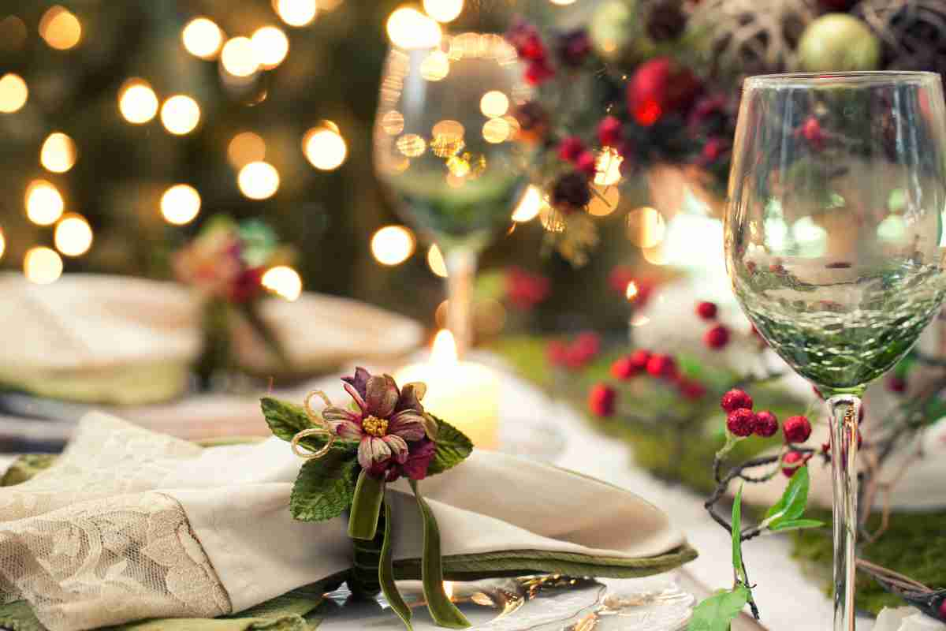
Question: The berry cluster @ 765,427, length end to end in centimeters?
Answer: 4.1

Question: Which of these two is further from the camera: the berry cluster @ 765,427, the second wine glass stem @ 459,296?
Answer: second wine glass stem

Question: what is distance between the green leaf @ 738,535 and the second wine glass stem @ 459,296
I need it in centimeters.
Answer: 52.6

